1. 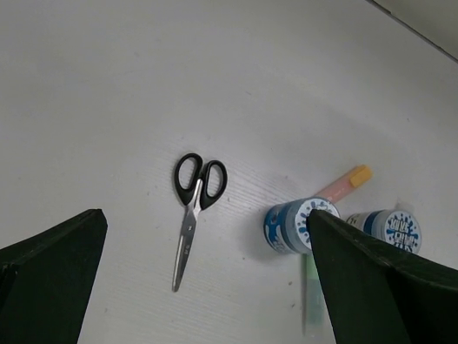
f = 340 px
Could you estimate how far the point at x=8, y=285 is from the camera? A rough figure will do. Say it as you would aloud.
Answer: eight centimetres
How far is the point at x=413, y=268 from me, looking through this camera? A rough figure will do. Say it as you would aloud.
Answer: eight centimetres
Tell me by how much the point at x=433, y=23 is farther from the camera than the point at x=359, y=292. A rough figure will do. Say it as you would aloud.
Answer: fifty-one centimetres
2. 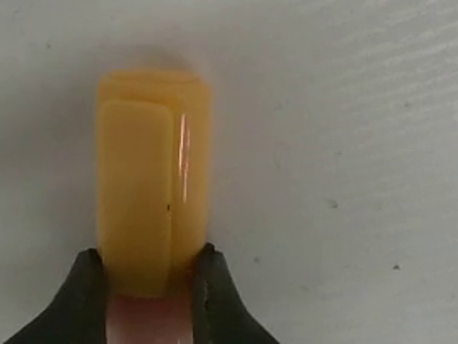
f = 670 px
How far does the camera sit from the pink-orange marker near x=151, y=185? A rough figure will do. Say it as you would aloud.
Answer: thirteen centimetres
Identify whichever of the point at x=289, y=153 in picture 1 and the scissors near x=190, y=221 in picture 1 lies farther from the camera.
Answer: the point at x=289, y=153 in picture 1
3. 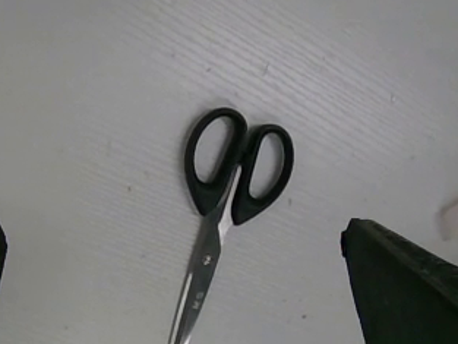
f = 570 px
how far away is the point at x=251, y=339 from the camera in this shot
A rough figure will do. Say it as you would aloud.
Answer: thirty-five centimetres
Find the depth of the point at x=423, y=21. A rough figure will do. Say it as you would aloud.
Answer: thirty-six centimetres
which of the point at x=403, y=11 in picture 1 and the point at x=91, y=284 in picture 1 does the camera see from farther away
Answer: the point at x=403, y=11 in picture 1
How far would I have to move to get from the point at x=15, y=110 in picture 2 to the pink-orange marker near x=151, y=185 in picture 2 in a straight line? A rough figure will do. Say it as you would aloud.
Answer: four centimetres
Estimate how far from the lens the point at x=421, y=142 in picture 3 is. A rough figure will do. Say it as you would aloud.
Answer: thirty-seven centimetres
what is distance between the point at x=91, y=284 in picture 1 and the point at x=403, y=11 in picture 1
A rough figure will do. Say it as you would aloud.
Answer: sixty-eight centimetres
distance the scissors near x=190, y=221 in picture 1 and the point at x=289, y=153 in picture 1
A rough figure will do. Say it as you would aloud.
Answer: seventeen centimetres
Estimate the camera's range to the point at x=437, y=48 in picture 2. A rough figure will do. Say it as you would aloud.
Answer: fourteen centimetres
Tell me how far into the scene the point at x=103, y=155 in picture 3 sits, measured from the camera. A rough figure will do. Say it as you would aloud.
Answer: thirty centimetres
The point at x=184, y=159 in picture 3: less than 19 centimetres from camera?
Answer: no
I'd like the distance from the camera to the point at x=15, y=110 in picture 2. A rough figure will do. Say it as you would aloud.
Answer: fourteen centimetres
